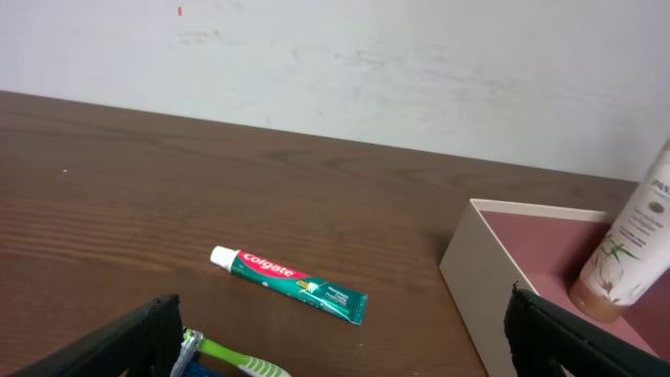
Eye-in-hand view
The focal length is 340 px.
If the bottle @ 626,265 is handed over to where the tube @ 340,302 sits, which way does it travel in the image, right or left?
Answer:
left
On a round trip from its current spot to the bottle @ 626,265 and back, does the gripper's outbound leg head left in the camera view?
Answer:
no
